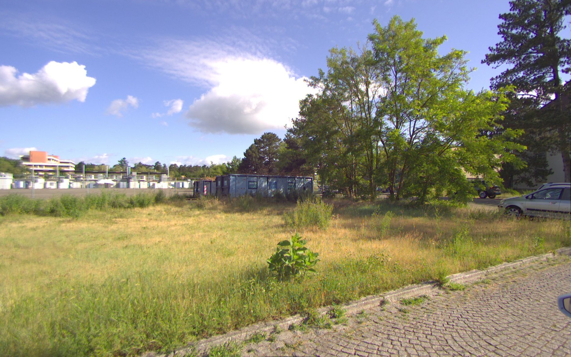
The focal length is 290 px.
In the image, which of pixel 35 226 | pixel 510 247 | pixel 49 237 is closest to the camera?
pixel 510 247

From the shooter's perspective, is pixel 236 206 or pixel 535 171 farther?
pixel 535 171

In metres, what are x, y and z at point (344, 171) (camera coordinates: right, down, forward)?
(3.58, -0.54, 18.49)

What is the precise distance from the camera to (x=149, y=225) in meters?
9.42

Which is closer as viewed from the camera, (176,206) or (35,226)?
(35,226)

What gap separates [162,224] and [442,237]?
8.57 m

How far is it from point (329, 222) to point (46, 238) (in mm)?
8020

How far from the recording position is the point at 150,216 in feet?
38.4

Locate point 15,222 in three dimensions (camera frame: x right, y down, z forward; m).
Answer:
(-9.23, 1.36, 9.92)

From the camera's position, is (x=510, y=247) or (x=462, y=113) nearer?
(x=510, y=247)

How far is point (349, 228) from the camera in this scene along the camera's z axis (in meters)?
8.89

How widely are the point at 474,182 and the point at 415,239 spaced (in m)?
7.26

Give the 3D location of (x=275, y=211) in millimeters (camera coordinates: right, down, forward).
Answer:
(-561, 1351, 13338)

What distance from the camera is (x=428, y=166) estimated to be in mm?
12265

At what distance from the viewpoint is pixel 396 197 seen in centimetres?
1689

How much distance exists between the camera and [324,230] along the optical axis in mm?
8878

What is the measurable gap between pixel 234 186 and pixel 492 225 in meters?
13.4

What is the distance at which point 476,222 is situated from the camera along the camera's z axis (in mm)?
10892

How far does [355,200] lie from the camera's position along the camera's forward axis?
52.0 feet

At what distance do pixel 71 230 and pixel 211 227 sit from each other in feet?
13.2

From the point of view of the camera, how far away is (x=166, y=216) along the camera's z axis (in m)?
11.3

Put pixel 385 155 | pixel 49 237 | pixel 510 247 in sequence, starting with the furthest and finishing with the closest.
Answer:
1. pixel 385 155
2. pixel 49 237
3. pixel 510 247

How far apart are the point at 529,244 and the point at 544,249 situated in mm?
384
